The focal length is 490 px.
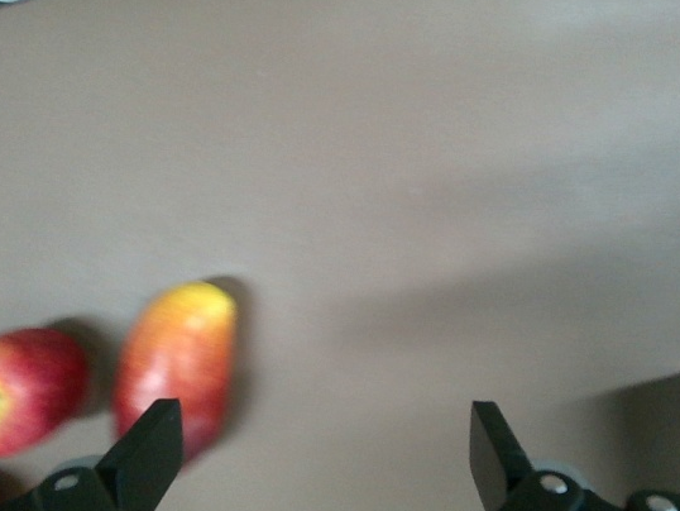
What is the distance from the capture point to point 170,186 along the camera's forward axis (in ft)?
1.086

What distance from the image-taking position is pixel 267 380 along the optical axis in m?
0.331

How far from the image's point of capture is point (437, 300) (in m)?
0.324

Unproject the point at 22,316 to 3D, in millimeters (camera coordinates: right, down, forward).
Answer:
(-216, 42, 339)

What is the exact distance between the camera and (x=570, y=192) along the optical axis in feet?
1.040

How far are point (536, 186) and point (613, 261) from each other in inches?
2.80

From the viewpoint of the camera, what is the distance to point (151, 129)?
331mm

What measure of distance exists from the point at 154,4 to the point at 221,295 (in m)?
0.202

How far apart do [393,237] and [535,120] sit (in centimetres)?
12.2

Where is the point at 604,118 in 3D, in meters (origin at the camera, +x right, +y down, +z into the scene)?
(0.176, -0.091, 0.315)

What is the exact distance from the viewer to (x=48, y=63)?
0.333 metres

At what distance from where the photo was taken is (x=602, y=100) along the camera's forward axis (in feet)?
1.031

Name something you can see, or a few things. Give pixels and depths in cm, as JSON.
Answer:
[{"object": "red-yellow mango", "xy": [176, 362], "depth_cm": 28.2}, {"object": "apple", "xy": [12, 391], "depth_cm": 28.1}]

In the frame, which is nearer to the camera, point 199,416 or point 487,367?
point 199,416

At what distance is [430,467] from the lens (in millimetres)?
327

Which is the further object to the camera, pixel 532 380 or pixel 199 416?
pixel 532 380

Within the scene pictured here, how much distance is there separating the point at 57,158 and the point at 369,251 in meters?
0.220
